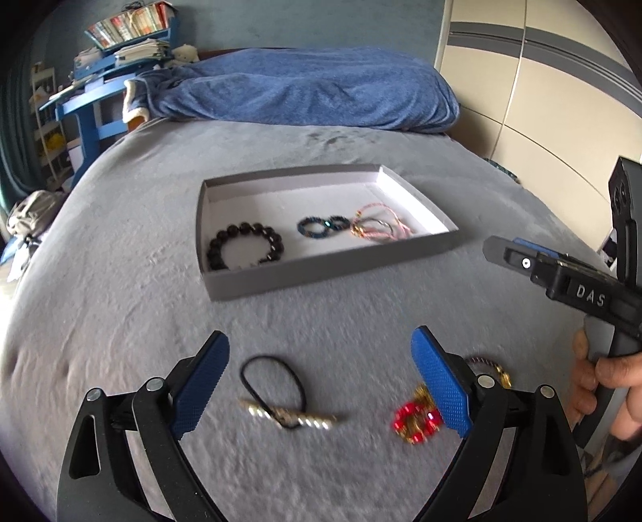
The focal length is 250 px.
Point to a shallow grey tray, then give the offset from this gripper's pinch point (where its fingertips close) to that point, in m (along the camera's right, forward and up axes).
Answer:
(321, 269), offset (0.000, 0.093, 0.031)

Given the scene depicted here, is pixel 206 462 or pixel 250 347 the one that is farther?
pixel 250 347

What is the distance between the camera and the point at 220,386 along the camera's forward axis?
0.153m

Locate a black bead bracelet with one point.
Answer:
[245,247]

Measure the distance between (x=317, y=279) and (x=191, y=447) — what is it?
181 mm

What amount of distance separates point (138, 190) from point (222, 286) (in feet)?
1.052

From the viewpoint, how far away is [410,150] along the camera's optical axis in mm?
642

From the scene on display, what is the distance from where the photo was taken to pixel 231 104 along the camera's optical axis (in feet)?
2.368

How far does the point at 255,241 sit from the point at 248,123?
0.644 metres

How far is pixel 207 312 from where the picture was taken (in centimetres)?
19.7

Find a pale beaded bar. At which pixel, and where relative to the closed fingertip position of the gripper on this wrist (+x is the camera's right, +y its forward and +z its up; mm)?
(283, 415), offset (-25, 11, -65)

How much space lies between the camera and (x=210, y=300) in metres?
0.206

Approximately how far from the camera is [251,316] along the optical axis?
200 mm

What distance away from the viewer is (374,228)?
12.10 inches

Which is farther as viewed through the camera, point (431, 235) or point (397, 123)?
point (397, 123)

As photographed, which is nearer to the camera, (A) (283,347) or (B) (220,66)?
(A) (283,347)

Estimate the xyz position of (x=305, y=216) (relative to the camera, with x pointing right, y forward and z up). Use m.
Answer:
(-0.020, 0.315, 0.064)

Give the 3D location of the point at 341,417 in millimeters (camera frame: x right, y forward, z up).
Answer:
(14, 147, -105)

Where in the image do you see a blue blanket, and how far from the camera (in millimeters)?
(313, 92), 754 millimeters

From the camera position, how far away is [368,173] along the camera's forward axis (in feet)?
1.291

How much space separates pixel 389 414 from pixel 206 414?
0.130m
